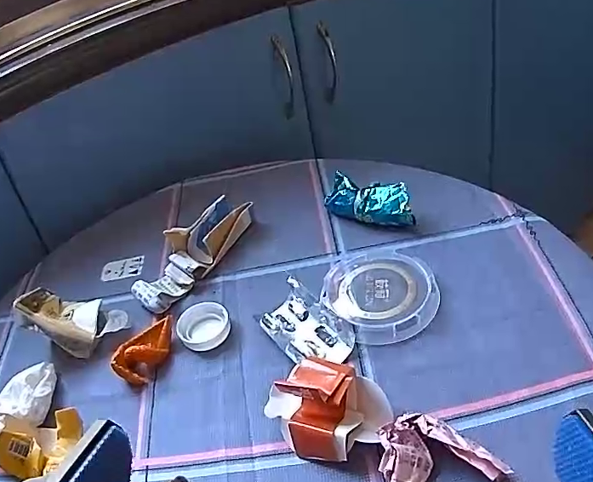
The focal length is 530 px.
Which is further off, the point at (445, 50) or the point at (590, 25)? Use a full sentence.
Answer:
In this photo, of the point at (445, 50) and the point at (590, 25), the more distant one is the point at (590, 25).
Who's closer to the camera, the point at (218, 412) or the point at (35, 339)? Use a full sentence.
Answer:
The nearer to the camera, of the point at (218, 412) and the point at (35, 339), is the point at (218, 412).
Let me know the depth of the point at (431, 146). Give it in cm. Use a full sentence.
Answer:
In camera coordinates, the point at (431, 146) has a depth of 83.7 cm.
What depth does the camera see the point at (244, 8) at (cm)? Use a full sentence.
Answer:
As far as I can tell, the point at (244, 8) is 56.9 cm from the camera.
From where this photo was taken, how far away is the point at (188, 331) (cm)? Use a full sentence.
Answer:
Relative to the camera, the point at (188, 331) sits at a depth of 39.2 cm.
